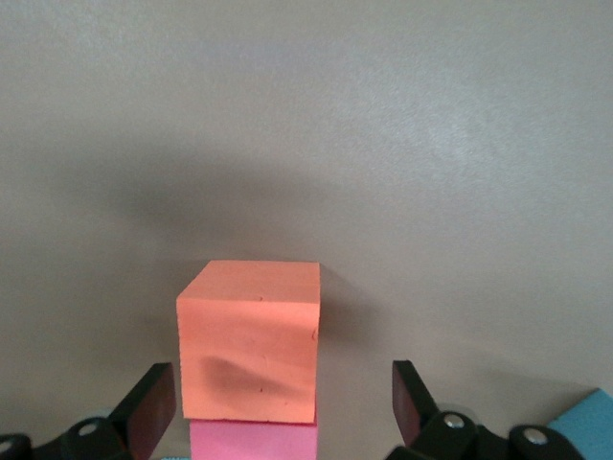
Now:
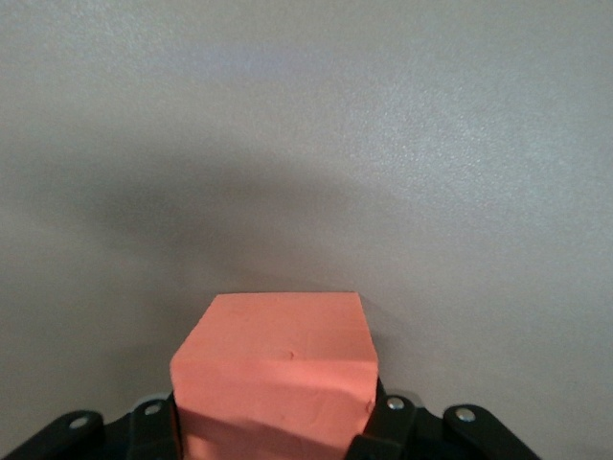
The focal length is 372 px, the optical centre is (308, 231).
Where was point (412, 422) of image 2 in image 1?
on the gripper
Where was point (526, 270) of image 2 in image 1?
[437, 235]
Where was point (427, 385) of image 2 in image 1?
[367, 328]
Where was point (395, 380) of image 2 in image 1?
[341, 326]
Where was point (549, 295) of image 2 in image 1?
[456, 254]
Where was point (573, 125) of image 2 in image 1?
[464, 122]
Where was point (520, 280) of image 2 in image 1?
[433, 243]
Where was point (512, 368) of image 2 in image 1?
[432, 312]
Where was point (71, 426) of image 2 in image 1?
on the gripper
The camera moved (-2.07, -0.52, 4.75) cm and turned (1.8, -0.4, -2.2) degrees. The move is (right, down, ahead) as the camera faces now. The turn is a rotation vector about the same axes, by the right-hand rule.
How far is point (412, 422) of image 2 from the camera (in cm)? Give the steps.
Match in image 1: it moves with the camera, so can't triangulate
Estimated depth ≈ 10.5 cm
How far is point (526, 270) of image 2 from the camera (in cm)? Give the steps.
Match in image 1: (437, 235)
Lens distortion: small
With the camera's turn undone = (437, 235) rotated by (-1.8, 0.4, 2.2) degrees = (440, 252)
Shift in x = 440 - 526 = -86 px
Pixels from centre = 440 - 308 = 132 px
Depth = (focal length × move right - pixels from centre × move ahead) / shift = (372 × (-2.07) - 132 × 4.75) / (-86) = (-770.04 - 627) / (-86) = -1397.04 / (-86) = 16.2 cm
